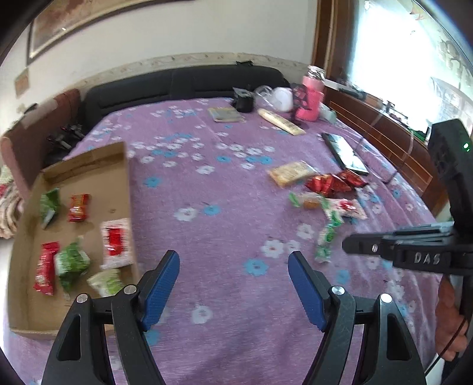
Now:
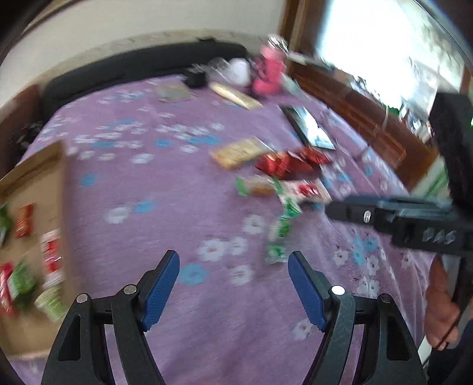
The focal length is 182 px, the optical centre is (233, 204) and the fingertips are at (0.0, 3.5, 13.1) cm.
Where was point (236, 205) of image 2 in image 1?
[291, 215]
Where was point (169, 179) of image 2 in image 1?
[231, 190]
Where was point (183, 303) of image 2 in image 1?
[247, 290]
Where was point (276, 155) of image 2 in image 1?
[321, 177]
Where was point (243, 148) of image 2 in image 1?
[294, 170]
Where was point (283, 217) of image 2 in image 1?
[328, 225]
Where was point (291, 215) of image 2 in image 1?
[335, 225]
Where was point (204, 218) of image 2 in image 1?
[264, 223]
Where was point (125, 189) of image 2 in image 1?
[191, 194]
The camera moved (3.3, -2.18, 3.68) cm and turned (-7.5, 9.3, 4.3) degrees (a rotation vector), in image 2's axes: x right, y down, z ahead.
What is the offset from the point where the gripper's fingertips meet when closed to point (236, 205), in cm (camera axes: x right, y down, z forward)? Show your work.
Match in image 1: (291, 215)
Lens distortion: too large to triangulate
Depth ≈ 20.1 cm
Right of the camera = (x - centre x) × depth / focal length = (236 - 233) × 20.1 / 182 = 0.3 cm
Down from the camera = (y - centre y) × depth / focal length = (205 - 204) × 20.1 / 182 = 0.1 cm
From the fingertips = (right, down, depth) - fingertips = (0.3, 0.1, 20.1) - (0.0, 3.5, 13.1) = (0.3, -3.4, 7.0) cm
Is that point where the fingertips would close? no
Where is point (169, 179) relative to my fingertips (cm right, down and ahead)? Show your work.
Match in image 1: (231, 190)
Lens distortion: too large to triangulate
Depth ≈ 21.1 cm
Right of the camera ≈ -7.8 cm
Down from the camera ≈ -3.0 cm
From the fingertips = (right, down, depth) - fingertips = (-7.8, -3.0, 21.1) - (0.0, 3.5, 13.1) = (-7.8, -6.5, 8.0) cm
Is that point where the fingertips would close? no
